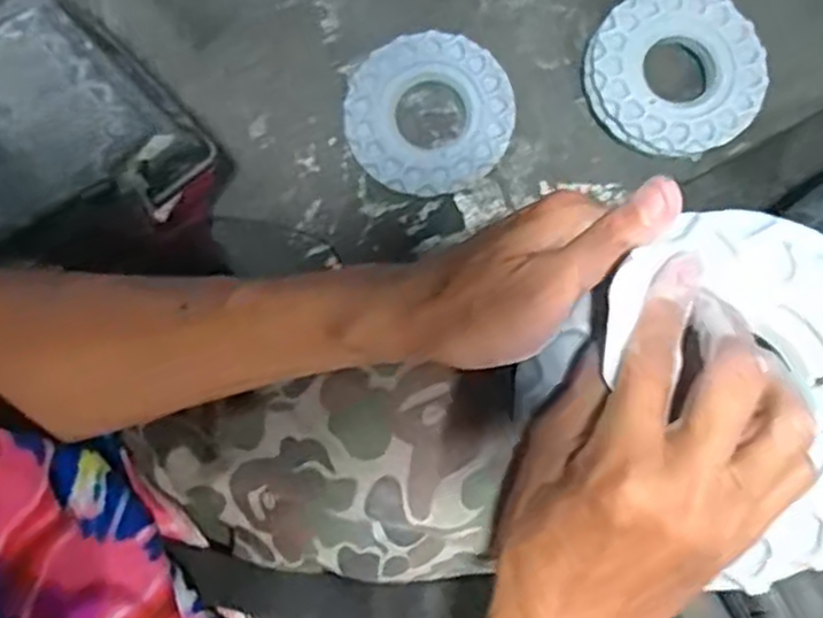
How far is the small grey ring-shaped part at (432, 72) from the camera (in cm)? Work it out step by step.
Edge pixels: (343, 114), (516, 114)
Physical size ≈ 17.3 cm
Apparent size = 516 − 343 = 173 px
Focal length ≈ 810 px
Depth = focal length × physical size / apparent size = 810 × 17.3 / 173 = 81.0 cm
